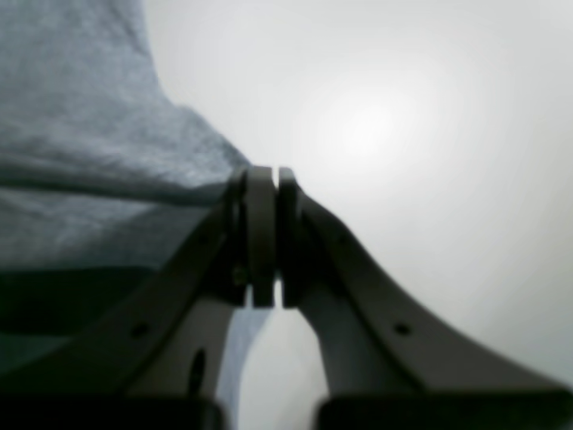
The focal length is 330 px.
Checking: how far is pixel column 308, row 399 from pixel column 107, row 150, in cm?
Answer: 20.9 centimetres.
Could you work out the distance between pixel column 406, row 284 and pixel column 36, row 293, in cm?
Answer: 24.7 centimetres.
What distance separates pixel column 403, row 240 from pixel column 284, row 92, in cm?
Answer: 14.6 centimetres.
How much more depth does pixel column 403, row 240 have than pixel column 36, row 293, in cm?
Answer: 10.0 centimetres.
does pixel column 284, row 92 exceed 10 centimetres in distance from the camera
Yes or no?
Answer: Yes.
